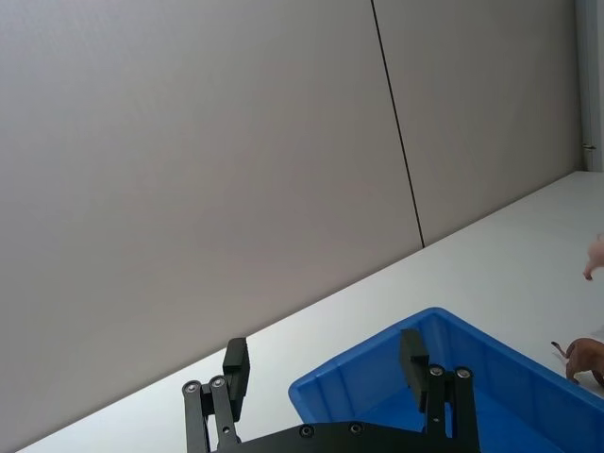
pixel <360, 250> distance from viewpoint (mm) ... 626
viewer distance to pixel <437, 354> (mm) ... 385
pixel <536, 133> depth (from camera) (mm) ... 729
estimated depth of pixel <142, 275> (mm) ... 492
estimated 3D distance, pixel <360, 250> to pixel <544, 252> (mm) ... 273
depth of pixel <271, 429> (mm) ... 385
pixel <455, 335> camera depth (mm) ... 358
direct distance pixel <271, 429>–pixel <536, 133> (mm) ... 718
